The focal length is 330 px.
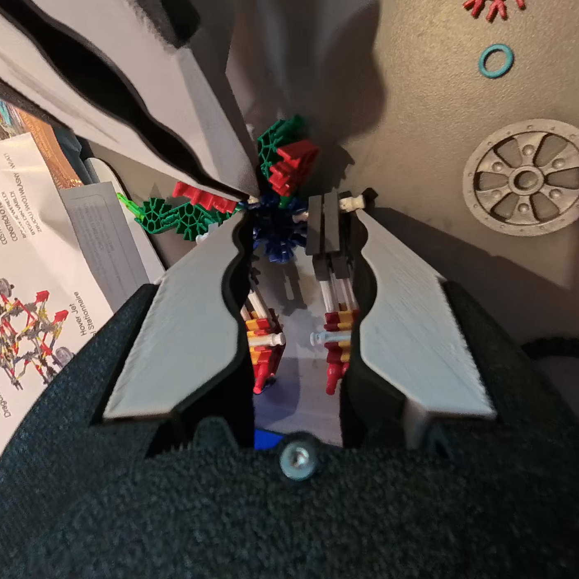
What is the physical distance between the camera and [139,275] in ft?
0.70

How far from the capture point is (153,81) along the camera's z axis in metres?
0.09

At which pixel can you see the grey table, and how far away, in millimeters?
(445,91), 107 millimeters

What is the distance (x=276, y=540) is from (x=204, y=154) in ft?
0.34

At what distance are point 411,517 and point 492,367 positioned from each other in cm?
3.6

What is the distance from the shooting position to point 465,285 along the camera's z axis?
0.14 meters

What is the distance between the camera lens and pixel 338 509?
5.0 centimetres

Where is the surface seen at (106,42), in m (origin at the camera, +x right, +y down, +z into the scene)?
(-0.046, -0.063, 0.079)

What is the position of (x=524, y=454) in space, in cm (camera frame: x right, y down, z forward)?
(3.9, 2.7, 5.8)

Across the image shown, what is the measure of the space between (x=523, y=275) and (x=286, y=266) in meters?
0.11

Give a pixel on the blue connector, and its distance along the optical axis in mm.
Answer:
(278, 237), 153 mm

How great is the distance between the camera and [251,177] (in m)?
0.12

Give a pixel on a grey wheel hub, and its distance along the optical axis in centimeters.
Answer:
(532, 182), 10.6 centimeters

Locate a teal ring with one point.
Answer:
(495, 60)

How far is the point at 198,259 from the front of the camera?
10.3 cm

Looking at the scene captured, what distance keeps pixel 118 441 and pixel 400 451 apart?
48 mm

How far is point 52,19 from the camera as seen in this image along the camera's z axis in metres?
0.08

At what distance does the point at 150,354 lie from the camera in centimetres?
7.7
